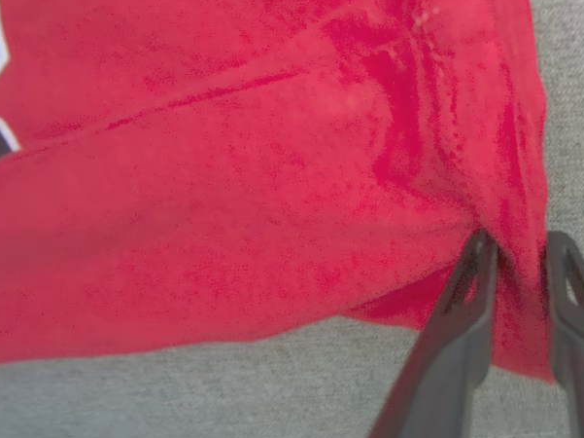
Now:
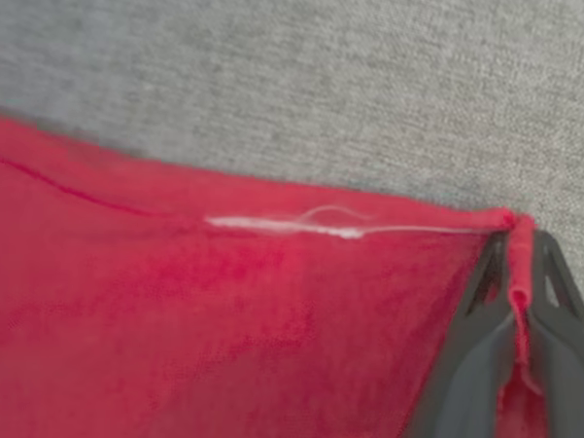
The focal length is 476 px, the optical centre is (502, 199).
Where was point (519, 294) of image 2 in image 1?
moved
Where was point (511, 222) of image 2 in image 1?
moved
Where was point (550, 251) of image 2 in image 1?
on the gripper
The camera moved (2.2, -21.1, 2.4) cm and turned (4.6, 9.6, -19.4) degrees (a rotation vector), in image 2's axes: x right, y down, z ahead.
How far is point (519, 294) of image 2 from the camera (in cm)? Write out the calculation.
Match in image 1: it moved, so can't triangulate
Depth by eye ≈ 7.8 cm
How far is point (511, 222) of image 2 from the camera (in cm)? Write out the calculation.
Match in image 1: it moved, so can't triangulate
Depth by eye ≈ 9.6 cm
